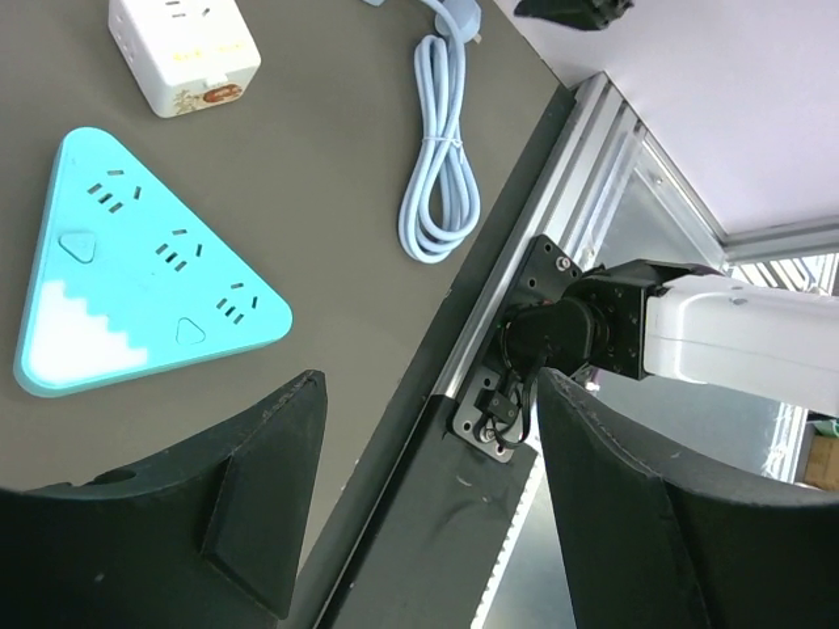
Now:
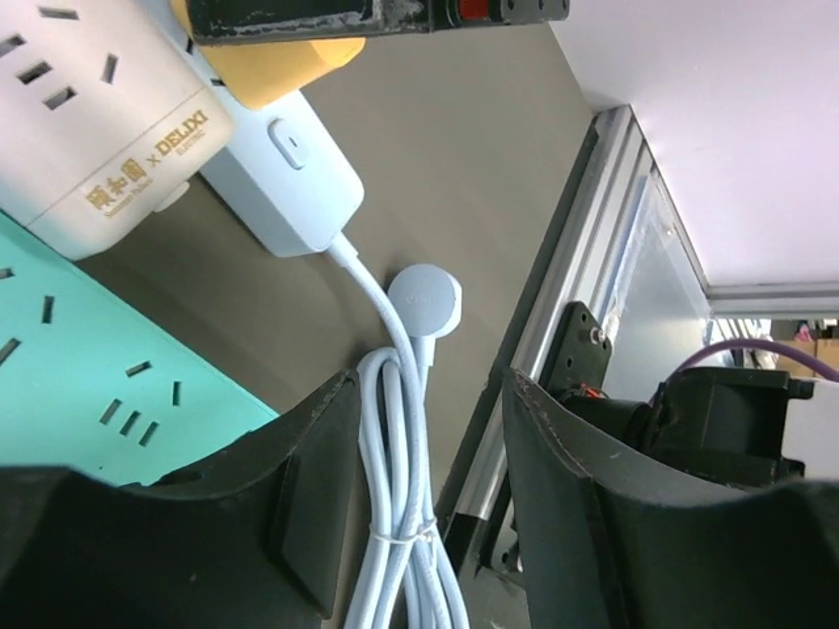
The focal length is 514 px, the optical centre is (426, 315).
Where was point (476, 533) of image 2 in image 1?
[442, 406]
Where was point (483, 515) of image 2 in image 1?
[449, 394]
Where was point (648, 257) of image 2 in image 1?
[632, 202]
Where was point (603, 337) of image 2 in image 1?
[570, 265]
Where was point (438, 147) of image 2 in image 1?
[394, 115]
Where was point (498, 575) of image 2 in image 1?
[465, 444]
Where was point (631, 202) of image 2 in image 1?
[609, 154]
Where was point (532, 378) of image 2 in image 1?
[494, 292]
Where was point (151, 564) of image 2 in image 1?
on the gripper
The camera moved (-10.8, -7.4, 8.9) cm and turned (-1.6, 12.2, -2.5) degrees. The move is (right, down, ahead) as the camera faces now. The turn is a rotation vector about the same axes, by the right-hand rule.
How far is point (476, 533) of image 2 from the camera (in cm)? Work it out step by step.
In image 1: (442, 406)
Lens distortion: small
With the camera's turn undone = (442, 406) rotated by (1.6, -12.2, 2.5) degrees = (328, 391)
Disparity in x = 328 - 476 = -148 px
Pixels from centre = 328 - 426 = -98 px
Depth = (focal length · move right - pixels from centre · move ahead) / disparity = (514 · (-10.8) - (-98) · 8.9) / (-148) = (-5551.2 - (-872.2)) / (-148) = -4679 / (-148) = 31.6 cm
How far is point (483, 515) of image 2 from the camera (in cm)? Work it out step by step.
In image 1: (449, 394)
Lens distortion: small
With the camera's turn undone = (449, 394) rotated by (1.6, -12.2, 2.5) degrees = (336, 379)
Disparity in x = 336 - 483 = -147 px
Pixels from centre = 336 - 426 = -90 px
Depth = (focal length · move right - pixels from centre · move ahead) / disparity = (514 · (-10.8) - (-90) · 8.9) / (-147) = (-5551.2 - (-801)) / (-147) = -4750.2 / (-147) = 32.3 cm
